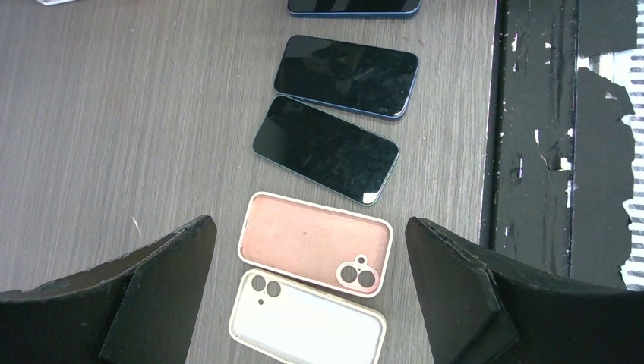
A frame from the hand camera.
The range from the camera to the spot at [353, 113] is 34.3 cm.
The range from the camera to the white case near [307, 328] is 32.3 cm.
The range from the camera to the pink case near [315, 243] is 33.2 cm.
